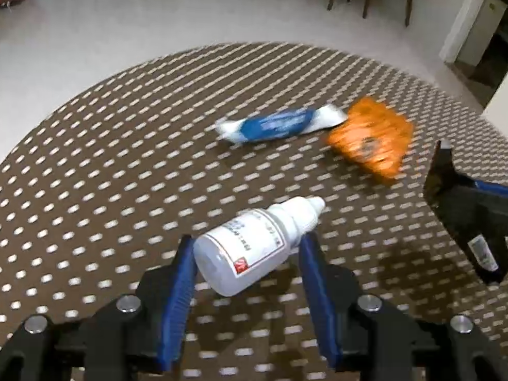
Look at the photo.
The estimated width of the white bottle at (250, 245) is 2.5cm.
The white bottle at (250, 245) sits 11.5cm from the camera.
